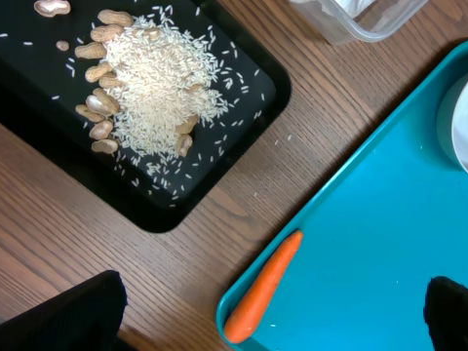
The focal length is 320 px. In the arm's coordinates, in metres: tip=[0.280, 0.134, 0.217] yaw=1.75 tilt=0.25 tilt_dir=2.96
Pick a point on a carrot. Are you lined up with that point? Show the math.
Carrot: pixel (243, 321)
Spot straight below the gripper: (254, 160)
Offset right in the picture ~ -0.013 m
Offset up in the picture ~ -0.160 m
Picture right, in the arm's axes = (cos(yaw), sin(yaw)) = (cos(1.75), sin(1.75)) = (-0.178, 0.984)
Picture up, in the arm's axes = (-sin(yaw), cos(yaw)) = (-0.984, -0.178)
Move = offset right * picture right + offset up * picture up = -0.013 * (-0.178, 0.984) + (-0.160) * (-0.984, -0.178) = (0.160, 0.016) m
Target = tip + move = (0.280, 0.134) + (0.160, 0.016) = (0.440, 0.150) m
Distance to move = sqrt(0.160**2 + 0.016**2) = 0.161 m
Lined up (within 0.02 m)? 0.161 >= 0.02, so no
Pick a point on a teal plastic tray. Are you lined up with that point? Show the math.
Teal plastic tray: pixel (402, 222)
Spot straight below the gripper: (254, 160)
Offset right in the picture ~ 0.158 m
Offset up in the picture ~ -0.068 m
Picture right, in the arm's axes = (cos(yaw), sin(yaw)) = (cos(1.75), sin(1.75)) = (-0.178, 0.984)
Picture up, in the arm's axes = (-sin(yaw), cos(yaw)) = (-0.984, -0.178)
Move = offset right * picture right + offset up * picture up = 0.158 * (-0.178, 0.984) + (-0.068) * (-0.984, -0.178) = (0.039, 0.168) m
Target = tip + move = (0.280, 0.134) + (0.039, 0.168) = (0.319, 0.302) m
Distance to move = sqrt(0.039**2 + 0.168**2) = 0.172 m
Lined up (within 0.02 m)? 0.172 >= 0.02, so no
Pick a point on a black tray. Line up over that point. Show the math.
Black tray: pixel (18, 74)
Spot straight below the gripper: (254, 160)
Offset right in the picture ~ -0.208 m
Offset up in the picture ~ 0.079 m
Picture right, in the arm's axes = (cos(yaw), sin(yaw)) = (cos(1.75), sin(1.75)) = (-0.178, 0.984)
Picture up, in the arm's axes = (-sin(yaw), cos(yaw)) = (-0.984, -0.178)
Move = offset right * picture right + offset up * picture up = -0.208 * (-0.178, 0.984) + 0.079 * (-0.984, -0.178) = (-0.041, -0.219) m
Target = tip + move = (0.280, 0.134) + (-0.041, -0.219) = (0.239, -0.085) m
Distance to move = sqrt((-0.041)**2 + (-0.219)**2) = 0.223 m
Lined up before moving (within 0.02 m)? 0.223 >= 0.02, so no
